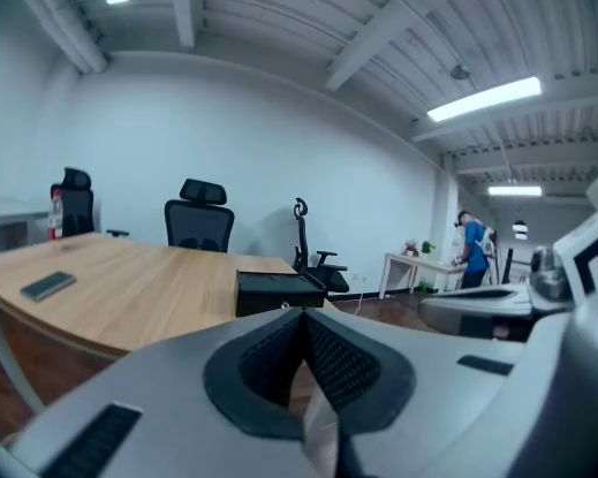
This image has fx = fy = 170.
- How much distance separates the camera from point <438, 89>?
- Close to 55.7 inches.
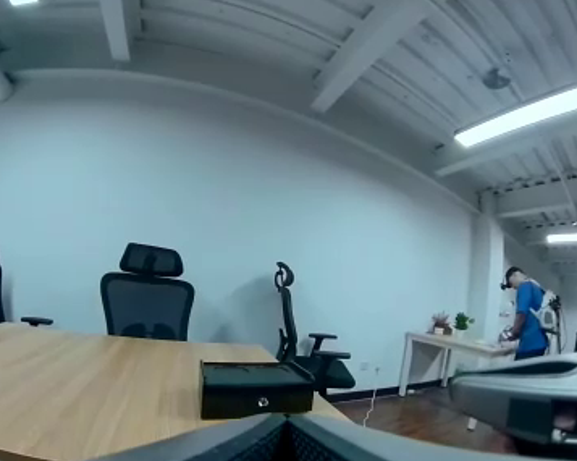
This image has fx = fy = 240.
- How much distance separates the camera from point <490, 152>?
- Close to 88.5 inches.
